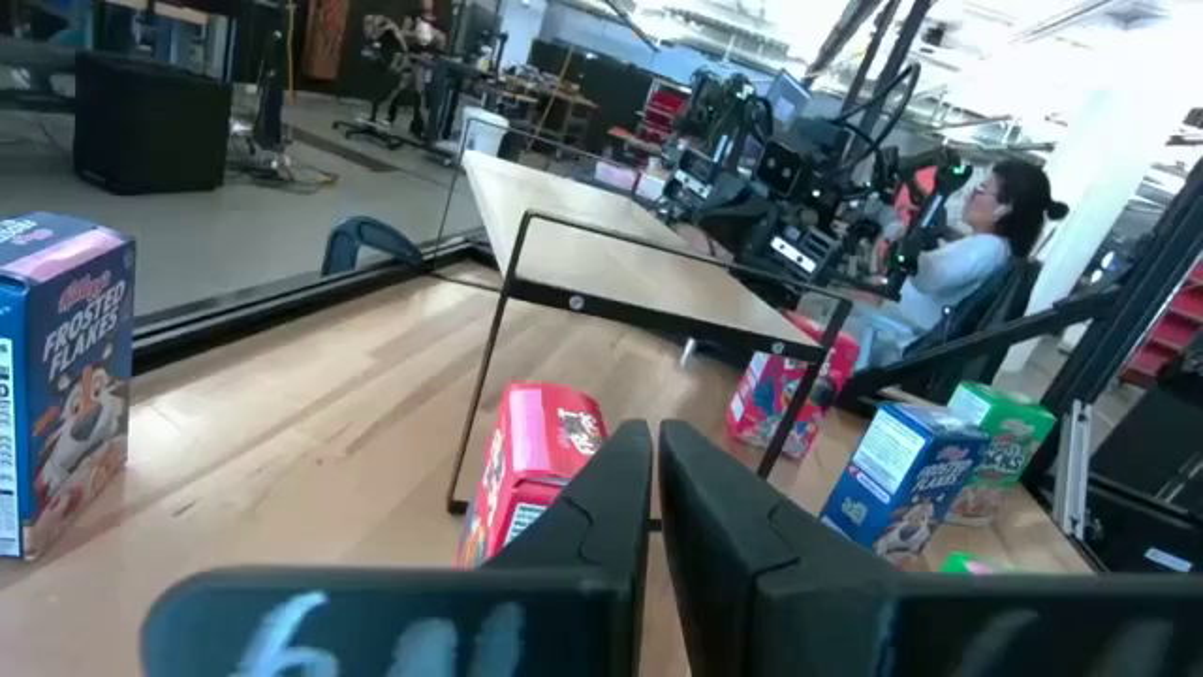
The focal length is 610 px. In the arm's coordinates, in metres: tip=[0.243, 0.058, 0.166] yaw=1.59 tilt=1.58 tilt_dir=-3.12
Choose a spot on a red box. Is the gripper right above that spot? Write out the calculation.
Red box: at (549, 425)
Going straight down, the gripper lands: below the image
Error right in the image ≈ -0.015 m
Error up in the image ≈ 0.108 m
Image right, in the arm's axes = (cos(yaw), sin(yaw)) = (cos(1.59), sin(1.59)) = (-0.019, 1.000)
Image up, in the arm's axes = (-sin(yaw), cos(yaw)) = (-1.000, -0.019)
Move = error right × image right + error up × image up = -0.015 × (-0.019, 1.000) + 0.108 × (-1.000, -0.019) = (-0.108, -0.017) m
New position = tip + move = (0.243, 0.058) + (-0.108, -0.017) = (0.135, 0.041) m
Length of the move = √((-0.108)² + (-0.017)²) = 0.109 m
Lined up (within 0.02 m)? 0.109 ≥ 0.02, so no
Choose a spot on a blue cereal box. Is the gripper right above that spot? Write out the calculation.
Blue cereal box: at (921, 450)
Going straight down, the gripper lands: below the image
Error right in the image ≈ 0.222 m
Error up in the image ≈ 0.243 m
Image right, in the arm's axes = (cos(yaw), sin(yaw)) = (cos(1.59), sin(1.59)) = (-0.019, 1.000)
Image up, in the arm's axes = (-sin(yaw), cos(yaw)) = (-1.000, -0.019)
Move = error right × image right + error up × image up = 0.222 × (-0.019, 1.000) + 0.243 × (-1.000, -0.019) = (-0.247, 0.217) m
New position = tip + move = (0.243, 0.058) + (-0.247, 0.217) = (-0.004, 0.275) m
Length of the move = √((-0.247)² + 0.217²) = 0.329 m
Lined up (within 0.02 m)? 0.329 ≥ 0.02, so no
